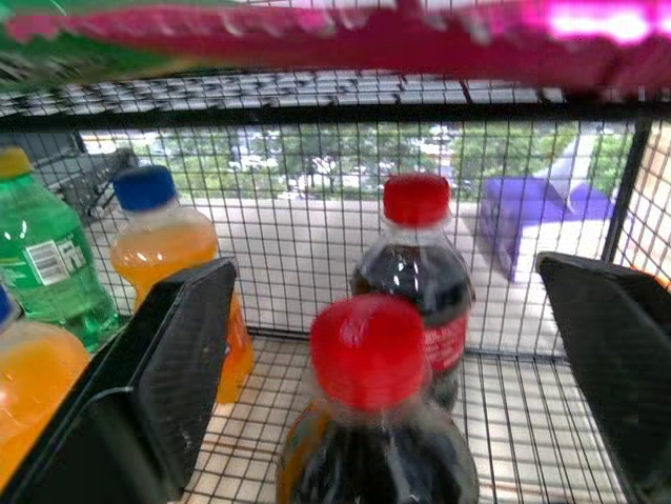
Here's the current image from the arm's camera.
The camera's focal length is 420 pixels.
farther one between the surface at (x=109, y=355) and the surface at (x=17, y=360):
the surface at (x=17, y=360)
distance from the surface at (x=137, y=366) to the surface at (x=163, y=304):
14 mm
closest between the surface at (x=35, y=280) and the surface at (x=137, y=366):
the surface at (x=137, y=366)
